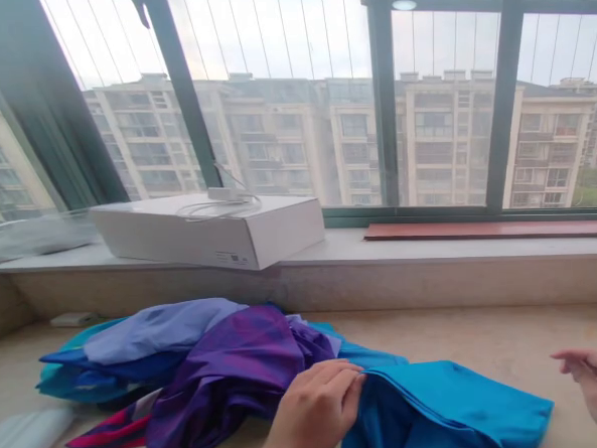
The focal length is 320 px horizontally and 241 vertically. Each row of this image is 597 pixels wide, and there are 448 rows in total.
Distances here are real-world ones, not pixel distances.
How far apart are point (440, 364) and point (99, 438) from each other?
1.439 ft

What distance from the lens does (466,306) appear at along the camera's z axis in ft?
2.04

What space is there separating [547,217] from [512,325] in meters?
0.43

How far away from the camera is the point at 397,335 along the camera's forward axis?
56.9 centimetres

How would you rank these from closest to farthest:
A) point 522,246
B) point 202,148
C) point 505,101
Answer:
point 522,246
point 505,101
point 202,148

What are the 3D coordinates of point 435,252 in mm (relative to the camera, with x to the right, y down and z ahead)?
(273, 76, 619)

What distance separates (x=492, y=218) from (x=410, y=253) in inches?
12.64

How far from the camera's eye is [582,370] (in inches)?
9.92

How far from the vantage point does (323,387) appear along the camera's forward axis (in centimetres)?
33.4

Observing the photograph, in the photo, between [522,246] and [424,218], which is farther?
[424,218]

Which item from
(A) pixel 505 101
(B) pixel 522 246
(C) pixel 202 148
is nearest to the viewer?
(B) pixel 522 246

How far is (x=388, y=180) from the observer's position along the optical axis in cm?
83.1

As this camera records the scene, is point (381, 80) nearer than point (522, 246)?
No

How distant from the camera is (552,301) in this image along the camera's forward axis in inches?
21.67

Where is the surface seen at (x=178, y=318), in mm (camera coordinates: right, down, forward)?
(-168, 192, 568)

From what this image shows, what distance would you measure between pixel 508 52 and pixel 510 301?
2.431 ft

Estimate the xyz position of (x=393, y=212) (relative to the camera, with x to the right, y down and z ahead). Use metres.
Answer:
(0.248, -0.045, 0.852)

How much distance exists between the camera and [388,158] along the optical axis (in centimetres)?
80.8

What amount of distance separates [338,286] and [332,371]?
33.5 cm

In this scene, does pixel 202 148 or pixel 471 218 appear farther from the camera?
pixel 202 148

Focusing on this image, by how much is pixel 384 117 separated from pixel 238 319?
65.5 cm

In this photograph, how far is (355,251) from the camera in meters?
0.68

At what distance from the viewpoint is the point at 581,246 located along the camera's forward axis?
0.52 meters
